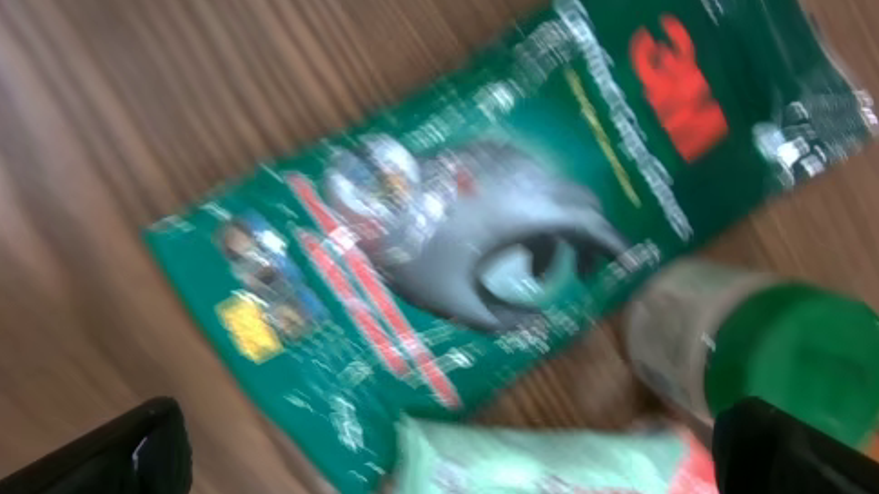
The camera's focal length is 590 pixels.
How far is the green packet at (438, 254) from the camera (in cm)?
25.4
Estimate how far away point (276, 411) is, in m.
0.23
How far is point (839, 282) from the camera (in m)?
0.31
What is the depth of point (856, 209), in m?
0.31
